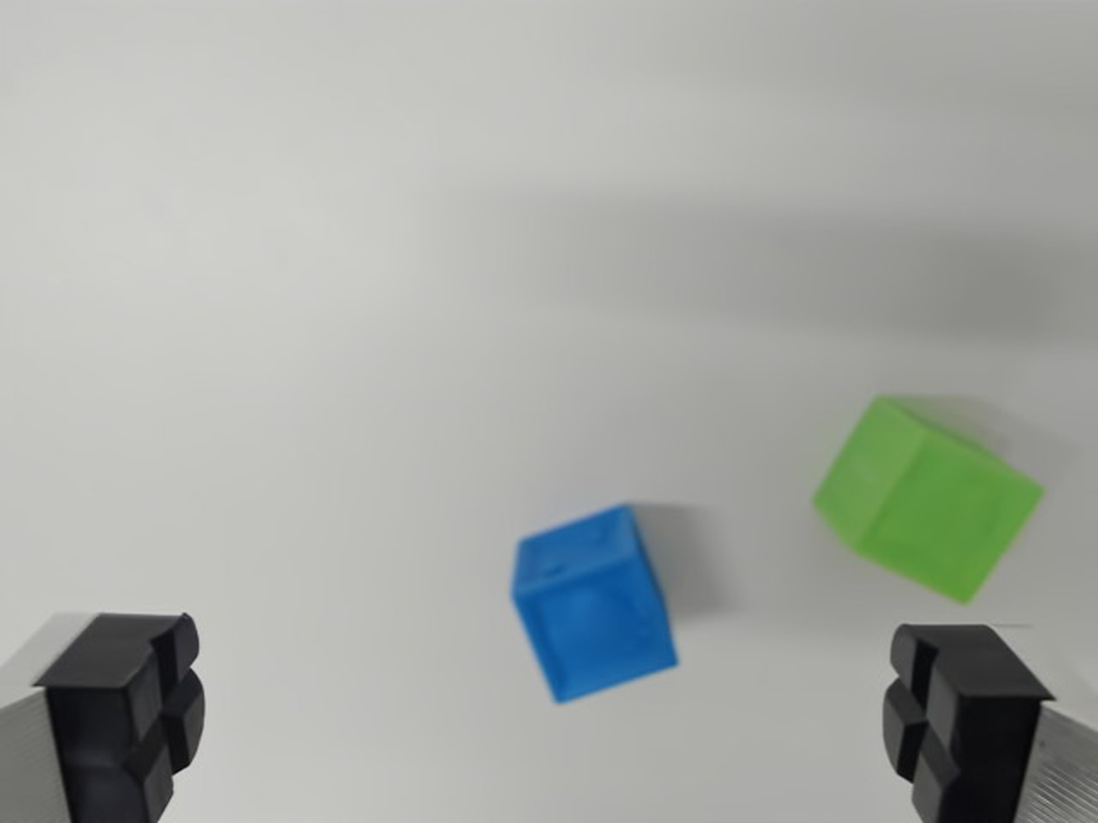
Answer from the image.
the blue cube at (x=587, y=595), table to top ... 5.4 cm
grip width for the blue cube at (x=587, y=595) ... 5.5 cm
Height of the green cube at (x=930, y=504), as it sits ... 5.2 cm
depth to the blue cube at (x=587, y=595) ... 34.7 cm
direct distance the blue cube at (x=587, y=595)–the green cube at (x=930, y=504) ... 13.7 cm
